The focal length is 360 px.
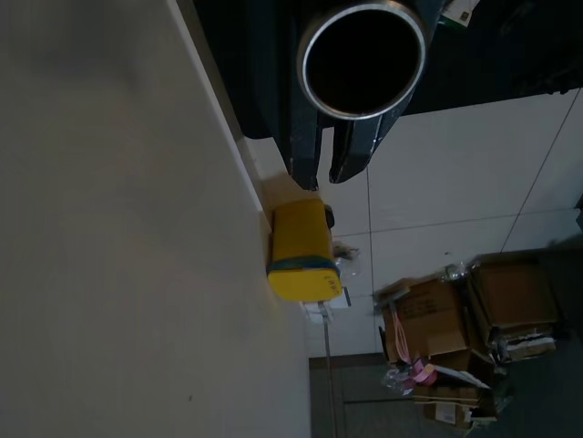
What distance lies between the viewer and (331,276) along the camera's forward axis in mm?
1039

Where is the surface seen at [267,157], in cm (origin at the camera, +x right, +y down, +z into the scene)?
(-6.7, -18.4, 104.7)

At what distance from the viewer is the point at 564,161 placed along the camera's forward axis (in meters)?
1.061

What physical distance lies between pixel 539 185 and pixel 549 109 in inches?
12.22

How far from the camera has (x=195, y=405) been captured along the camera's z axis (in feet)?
1.817

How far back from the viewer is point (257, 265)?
1.004m

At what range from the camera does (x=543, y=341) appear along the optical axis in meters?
1.325

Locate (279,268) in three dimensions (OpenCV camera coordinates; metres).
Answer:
(-0.033, 0.136, 1.052)

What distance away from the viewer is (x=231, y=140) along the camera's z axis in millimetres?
896

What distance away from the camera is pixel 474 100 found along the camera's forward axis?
893mm

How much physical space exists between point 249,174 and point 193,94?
0.303 metres

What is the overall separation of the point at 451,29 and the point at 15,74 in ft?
2.570

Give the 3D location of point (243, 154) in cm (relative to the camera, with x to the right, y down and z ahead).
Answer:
(-12.4, -17.7, 96.4)

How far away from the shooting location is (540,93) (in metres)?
0.849

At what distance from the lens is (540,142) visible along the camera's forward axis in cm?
100.4

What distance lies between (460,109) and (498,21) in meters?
0.211
